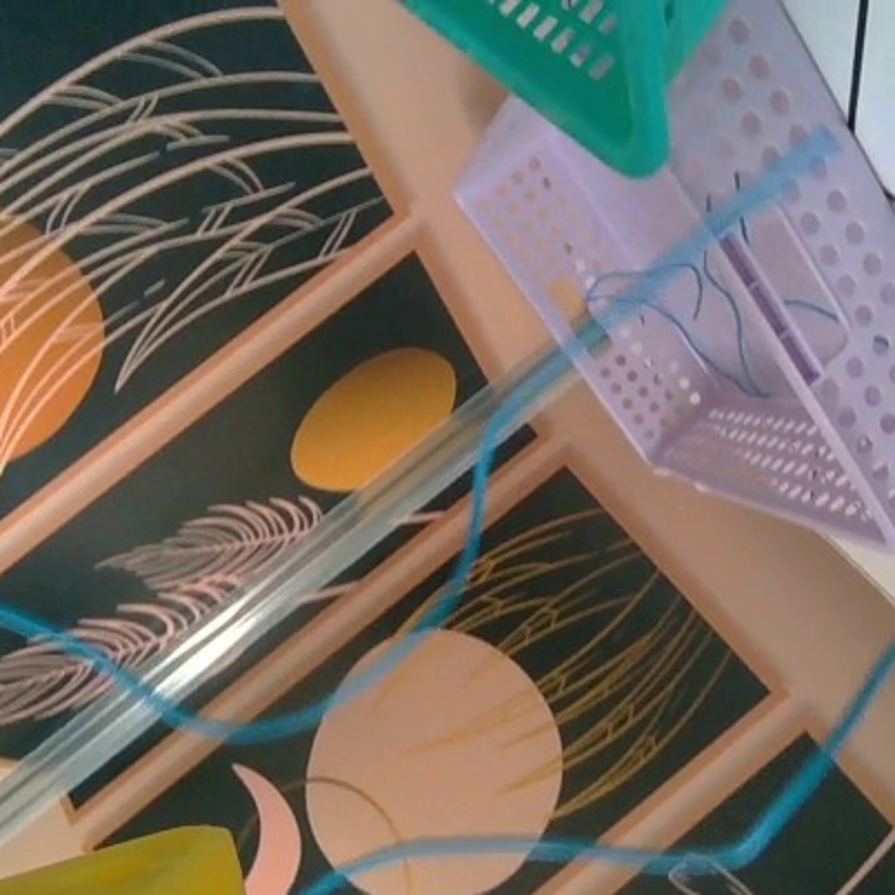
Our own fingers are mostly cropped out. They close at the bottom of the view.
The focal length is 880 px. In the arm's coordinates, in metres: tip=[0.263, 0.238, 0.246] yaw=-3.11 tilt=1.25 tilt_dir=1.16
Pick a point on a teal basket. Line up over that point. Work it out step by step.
Teal basket: pixel (594, 65)
Going straight down, the gripper lands: right of the picture
Error right in the picture ≈ -0.160 m
Error up in the picture ≈ -0.184 m
Picture right, in the arm's axes = (cos(yaw), sin(yaw)) = (cos(-3.11), sin(-3.11)) = (-1.000, -0.032)
Picture up, in the arm's axes = (-sin(yaw), cos(yaw)) = (0.032, -1.000)
Move = error right × picture right + error up × picture up = -0.160 × (-1.000, -0.032) + (-0.184) × (0.032, -1.000) = (0.154, 0.189) m
Target = tip + move = (0.263, 0.238) + (0.154, 0.189) = (0.417, 0.427) m
Distance to move = √(0.154² + 0.189²) = 0.244 m
Lined up before moving (within 0.02 m)? 0.244 ≥ 0.02, so no
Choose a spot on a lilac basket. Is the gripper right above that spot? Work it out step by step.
Lilac basket: pixel (796, 376)
Going straight down, the gripper lands: right of the picture
Error right in the picture ≈ -0.039 m
Error up in the picture ≈ -0.246 m
Picture right, in the arm's axes = (cos(yaw), sin(yaw)) = (cos(-3.11), sin(-3.11)) = (-1.000, -0.032)
Picture up, in the arm's axes = (-sin(yaw), cos(yaw)) = (0.032, -1.000)
Move = error right × picture right + error up × picture up = -0.039 × (-1.000, -0.032) + (-0.246) × (0.032, -1.000) = (0.031, 0.247) m
Target = tip + move = (0.263, 0.238) + (0.031, 0.247) = (0.294, 0.485) m
Distance to move = √(0.031² + 0.247²) = 0.249 m
Lined up (within 0.02 m)? 0.249 ≥ 0.02, so no
